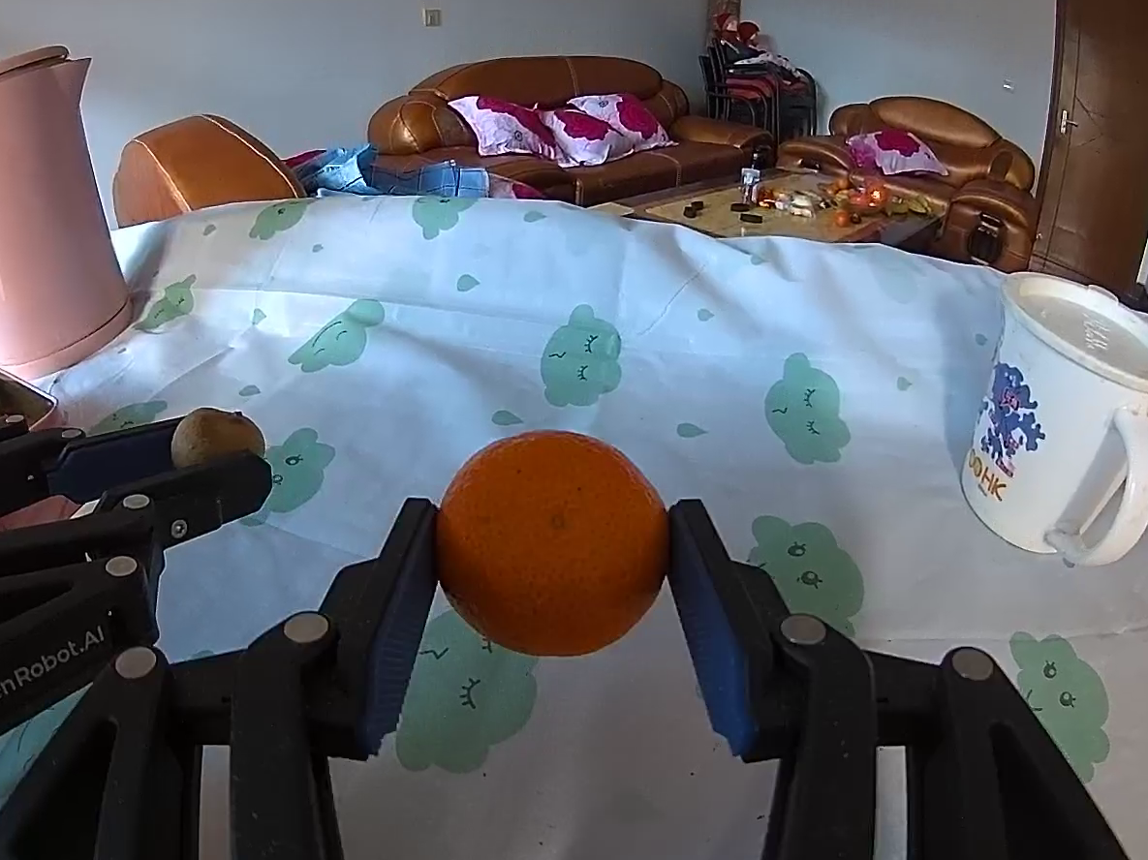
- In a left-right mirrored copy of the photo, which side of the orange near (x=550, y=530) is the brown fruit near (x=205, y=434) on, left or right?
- right
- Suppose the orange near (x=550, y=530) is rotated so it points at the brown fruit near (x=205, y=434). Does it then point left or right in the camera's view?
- left
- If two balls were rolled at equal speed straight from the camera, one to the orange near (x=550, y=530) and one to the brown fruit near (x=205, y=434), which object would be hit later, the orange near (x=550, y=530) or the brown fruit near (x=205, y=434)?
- the brown fruit
